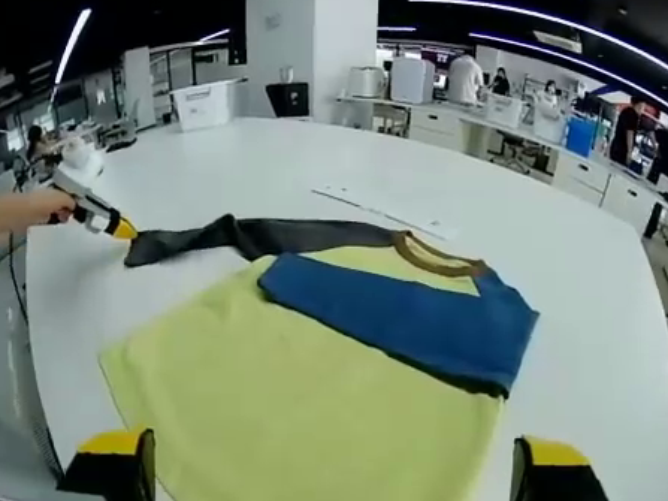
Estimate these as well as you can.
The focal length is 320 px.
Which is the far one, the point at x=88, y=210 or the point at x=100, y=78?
The point at x=100, y=78.
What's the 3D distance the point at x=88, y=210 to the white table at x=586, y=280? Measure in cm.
78.8 cm.
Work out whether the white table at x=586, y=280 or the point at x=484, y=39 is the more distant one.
The point at x=484, y=39.
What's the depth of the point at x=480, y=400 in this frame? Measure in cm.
23.5 cm.
